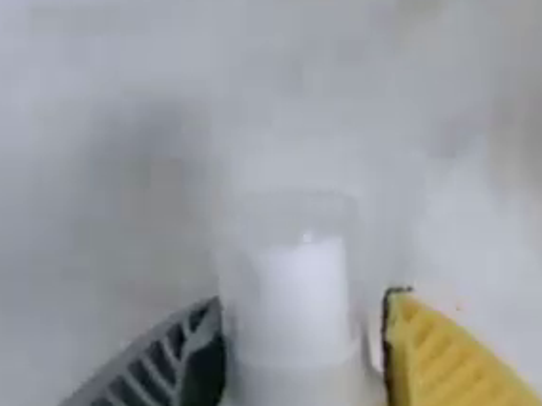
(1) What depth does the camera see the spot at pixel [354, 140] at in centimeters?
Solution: 16.5 cm
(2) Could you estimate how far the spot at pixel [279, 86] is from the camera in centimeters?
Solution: 16.4 cm
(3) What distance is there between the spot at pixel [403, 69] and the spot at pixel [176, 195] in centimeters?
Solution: 5.0 cm
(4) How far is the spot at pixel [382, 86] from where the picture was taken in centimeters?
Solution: 16.3 cm
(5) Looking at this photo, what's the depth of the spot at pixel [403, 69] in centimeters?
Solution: 16.2 cm
